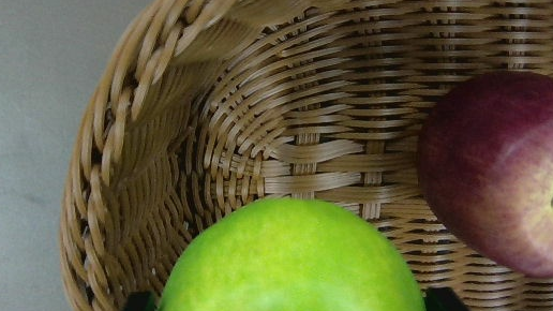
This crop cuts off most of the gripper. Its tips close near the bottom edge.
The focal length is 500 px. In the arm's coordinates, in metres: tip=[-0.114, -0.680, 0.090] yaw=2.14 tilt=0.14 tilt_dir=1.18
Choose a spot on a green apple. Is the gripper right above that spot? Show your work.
Green apple: at (280, 266)
Where the gripper would land: (261, 206)
Error right in the image ≈ -0.006 m (measured parallel to the ground, though from here the point appears right of the landing spot)
Error up in the image ≈ 0.028 m (measured parallel to the ground, though from here the point appears below the landing spot)
Image right, in the arm's axes = (cos(yaw), sin(yaw)) = (cos(2.14), sin(2.14)) = (-0.539, 0.842)
Image up, in the arm's axes = (-sin(yaw), cos(yaw)) = (-0.842, -0.539)
Move = error right × image right + error up × image up = -0.006 × (-0.539, 0.842) + 0.028 × (-0.842, -0.539) = (-0.020, -0.020) m
New position = tip + move = (-0.114, -0.680) + (-0.020, -0.020) = (-0.134, -0.700) m
Length of the move = √((-0.020)² + (-0.020)²) = 0.028 m
Lined up (within 0.02 m)? 0.028 ≥ 0.02, so no
